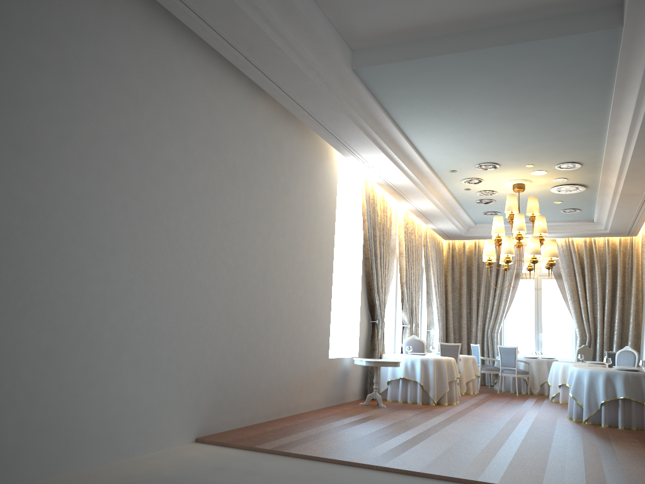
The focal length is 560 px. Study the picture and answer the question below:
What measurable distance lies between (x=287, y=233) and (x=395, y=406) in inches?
150

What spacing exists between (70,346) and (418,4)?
4648mm

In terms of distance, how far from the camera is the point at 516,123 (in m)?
8.13

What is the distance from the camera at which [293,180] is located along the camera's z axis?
803cm

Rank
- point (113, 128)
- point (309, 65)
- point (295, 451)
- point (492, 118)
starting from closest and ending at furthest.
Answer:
1. point (113, 128)
2. point (295, 451)
3. point (309, 65)
4. point (492, 118)

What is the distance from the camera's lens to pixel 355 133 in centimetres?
818

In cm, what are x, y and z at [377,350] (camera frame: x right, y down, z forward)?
(104, 205, 1055)

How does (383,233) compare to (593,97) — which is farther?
(383,233)

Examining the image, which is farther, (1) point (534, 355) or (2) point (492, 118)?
(1) point (534, 355)

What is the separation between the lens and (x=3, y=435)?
388 centimetres

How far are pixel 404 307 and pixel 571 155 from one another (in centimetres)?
503

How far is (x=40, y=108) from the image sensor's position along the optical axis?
421 cm

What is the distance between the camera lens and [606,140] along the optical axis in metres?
8.47

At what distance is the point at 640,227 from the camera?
13381 millimetres

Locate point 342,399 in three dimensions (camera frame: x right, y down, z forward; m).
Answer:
(0.35, 2.70, 9.56)

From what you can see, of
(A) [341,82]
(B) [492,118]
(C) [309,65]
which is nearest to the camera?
(C) [309,65]

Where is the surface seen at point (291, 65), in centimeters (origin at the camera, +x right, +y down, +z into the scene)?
(-34, -195, 620)

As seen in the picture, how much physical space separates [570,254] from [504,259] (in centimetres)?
570

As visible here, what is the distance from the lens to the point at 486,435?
698cm

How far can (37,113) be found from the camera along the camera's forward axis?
4179 millimetres

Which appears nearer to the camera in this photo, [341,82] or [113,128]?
[113,128]

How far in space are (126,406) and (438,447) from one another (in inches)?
129

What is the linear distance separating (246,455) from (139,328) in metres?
1.59
